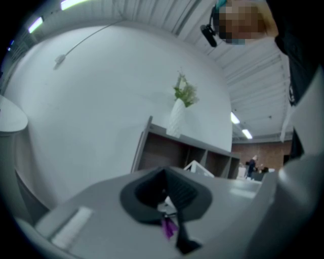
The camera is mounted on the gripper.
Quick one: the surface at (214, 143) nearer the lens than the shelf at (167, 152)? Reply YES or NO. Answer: NO
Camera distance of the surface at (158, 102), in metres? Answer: 0.435 m
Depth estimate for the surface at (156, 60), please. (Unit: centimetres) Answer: 48.0 cm
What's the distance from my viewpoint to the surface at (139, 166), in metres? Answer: 0.353 m
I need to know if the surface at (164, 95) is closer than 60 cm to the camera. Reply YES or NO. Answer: YES
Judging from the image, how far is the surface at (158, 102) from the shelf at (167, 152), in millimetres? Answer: 295 mm
